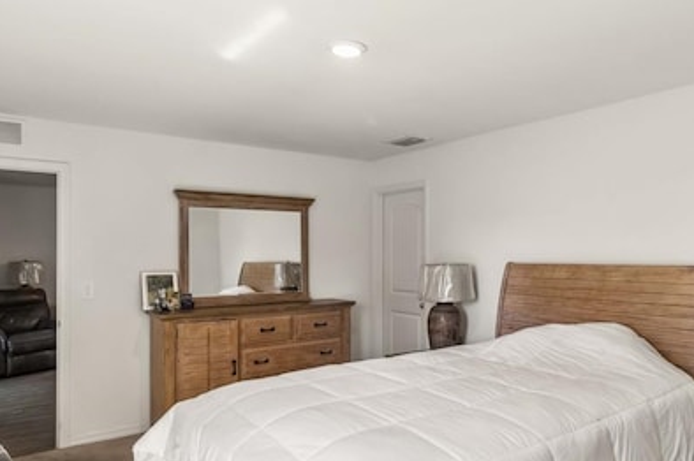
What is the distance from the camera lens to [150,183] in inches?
174

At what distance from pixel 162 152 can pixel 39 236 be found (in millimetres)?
3690

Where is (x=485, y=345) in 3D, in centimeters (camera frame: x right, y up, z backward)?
(85, -70, -315)

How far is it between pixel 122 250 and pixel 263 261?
112 centimetres

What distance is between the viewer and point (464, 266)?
4097 millimetres

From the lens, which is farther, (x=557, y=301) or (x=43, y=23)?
(x=557, y=301)

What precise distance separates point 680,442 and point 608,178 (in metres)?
1.68

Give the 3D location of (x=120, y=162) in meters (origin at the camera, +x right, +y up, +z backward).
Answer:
(-1.65, 0.49, -4.31)

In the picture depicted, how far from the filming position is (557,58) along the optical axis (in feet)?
8.25

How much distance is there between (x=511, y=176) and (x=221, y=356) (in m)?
2.54

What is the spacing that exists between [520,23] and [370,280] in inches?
141

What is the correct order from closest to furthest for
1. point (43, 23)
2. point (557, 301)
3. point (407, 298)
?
point (43, 23) → point (557, 301) → point (407, 298)

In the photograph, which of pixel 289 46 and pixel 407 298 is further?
pixel 407 298

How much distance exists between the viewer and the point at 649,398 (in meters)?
2.16

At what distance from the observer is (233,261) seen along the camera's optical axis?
4.74 m

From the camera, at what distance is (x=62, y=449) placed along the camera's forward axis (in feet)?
13.0

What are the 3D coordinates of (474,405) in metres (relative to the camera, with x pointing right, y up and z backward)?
(0.52, -0.71, -2.09)

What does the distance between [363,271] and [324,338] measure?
3.32ft

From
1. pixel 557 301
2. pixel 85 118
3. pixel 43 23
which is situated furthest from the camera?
pixel 85 118

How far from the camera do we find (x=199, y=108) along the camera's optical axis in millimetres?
3579

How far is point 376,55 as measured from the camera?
2559mm

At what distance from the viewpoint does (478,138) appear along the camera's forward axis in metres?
4.22

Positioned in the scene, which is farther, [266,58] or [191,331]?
[191,331]
